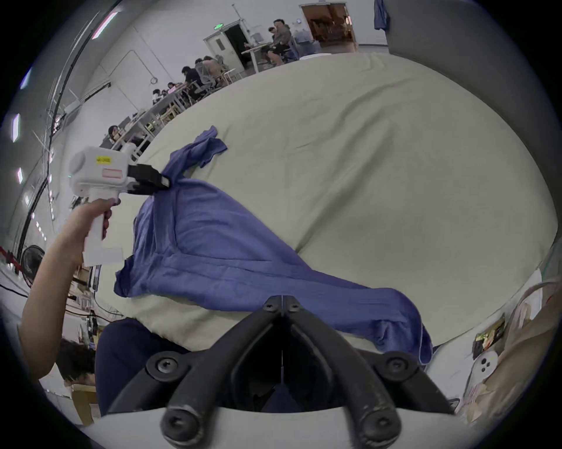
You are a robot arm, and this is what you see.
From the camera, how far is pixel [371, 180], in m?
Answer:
0.203 m.
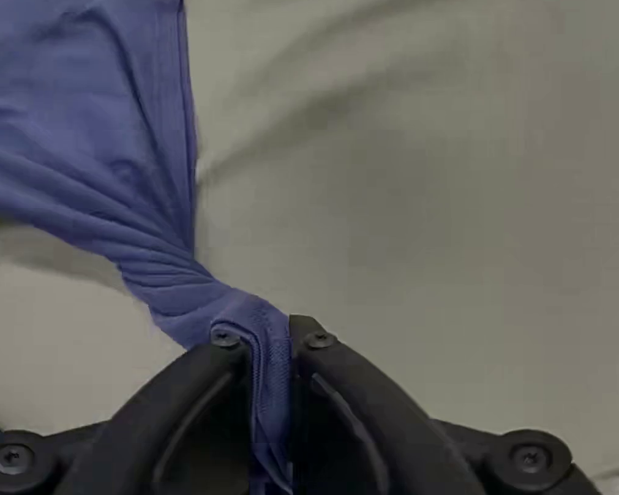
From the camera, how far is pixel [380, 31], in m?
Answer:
0.211 m.
